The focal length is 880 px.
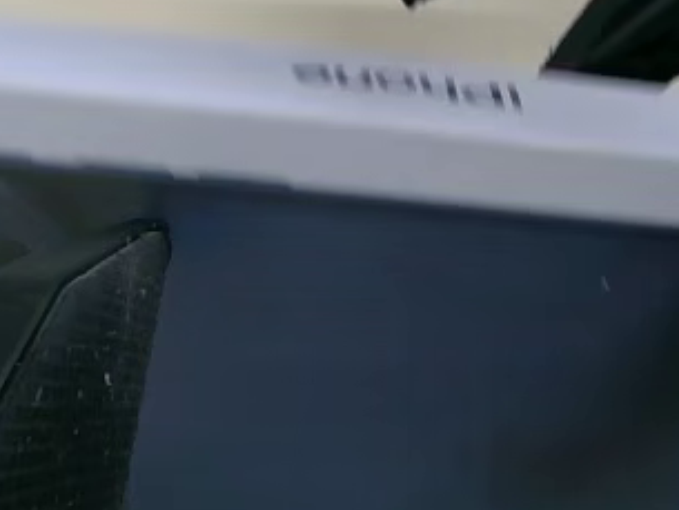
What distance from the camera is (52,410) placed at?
0.072 m

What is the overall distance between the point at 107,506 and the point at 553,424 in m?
0.055

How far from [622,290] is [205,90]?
0.055m

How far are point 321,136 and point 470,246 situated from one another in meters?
0.022

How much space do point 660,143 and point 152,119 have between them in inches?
2.29

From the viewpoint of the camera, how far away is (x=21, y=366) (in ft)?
0.223

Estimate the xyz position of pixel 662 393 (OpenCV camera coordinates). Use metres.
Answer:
(0.040, 0.017, 0.108)

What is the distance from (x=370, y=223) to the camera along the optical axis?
0.336ft

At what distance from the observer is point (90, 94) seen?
3.84 inches

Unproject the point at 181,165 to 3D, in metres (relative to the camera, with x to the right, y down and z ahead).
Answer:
(-0.018, -0.010, 0.101)

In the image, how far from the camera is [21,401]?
67 millimetres

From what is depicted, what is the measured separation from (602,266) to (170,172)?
0.170ft

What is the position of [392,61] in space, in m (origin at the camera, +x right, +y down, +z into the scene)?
(0.007, -0.026, 0.116)

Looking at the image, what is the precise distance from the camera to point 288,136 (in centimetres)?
9.9

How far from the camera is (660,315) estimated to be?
10.4 centimetres

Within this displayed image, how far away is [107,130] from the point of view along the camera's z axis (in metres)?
0.099

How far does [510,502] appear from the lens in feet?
0.371
